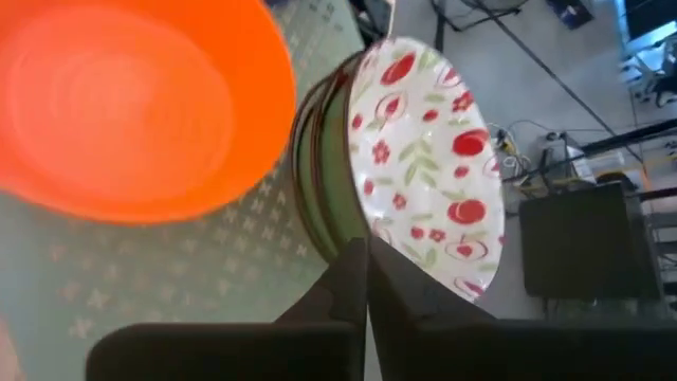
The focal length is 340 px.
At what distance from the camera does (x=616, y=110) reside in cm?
335.7

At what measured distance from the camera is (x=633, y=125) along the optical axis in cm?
345.8

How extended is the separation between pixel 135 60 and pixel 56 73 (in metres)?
0.030

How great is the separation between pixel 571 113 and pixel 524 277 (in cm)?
166.3

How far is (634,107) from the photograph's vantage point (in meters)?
3.482

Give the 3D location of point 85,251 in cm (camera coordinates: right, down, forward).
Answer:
(-9.9, 2.3, 13.4)

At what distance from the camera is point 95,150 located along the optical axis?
134mm

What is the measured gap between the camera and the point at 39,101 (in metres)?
0.128

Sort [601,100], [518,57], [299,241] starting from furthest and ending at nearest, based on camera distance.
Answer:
[601,100], [518,57], [299,241]

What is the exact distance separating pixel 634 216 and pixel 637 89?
2616 mm

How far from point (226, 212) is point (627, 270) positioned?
209.0 cm

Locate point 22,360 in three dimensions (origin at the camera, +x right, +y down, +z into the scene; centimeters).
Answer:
(-10.8, 5.8, 11.8)

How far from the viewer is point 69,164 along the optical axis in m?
0.126

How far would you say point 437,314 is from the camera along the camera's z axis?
61 mm

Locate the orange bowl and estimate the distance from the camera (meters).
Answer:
[127, 105], 0.147 meters

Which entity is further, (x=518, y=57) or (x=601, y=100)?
(x=601, y=100)

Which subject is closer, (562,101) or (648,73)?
(562,101)

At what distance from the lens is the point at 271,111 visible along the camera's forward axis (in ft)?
0.495
